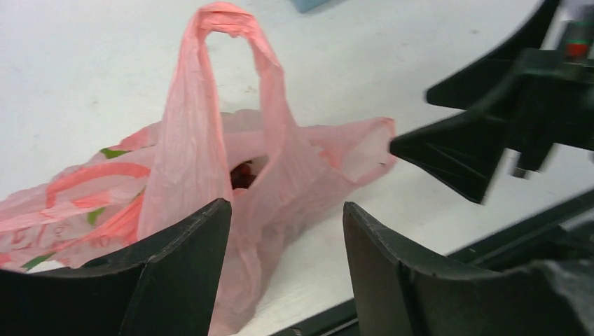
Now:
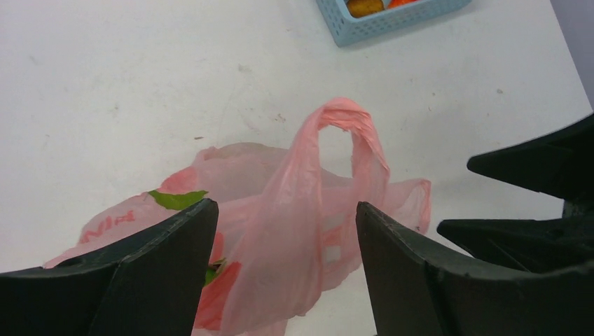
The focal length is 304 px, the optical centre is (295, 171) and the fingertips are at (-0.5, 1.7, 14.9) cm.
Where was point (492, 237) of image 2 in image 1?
[431, 140]
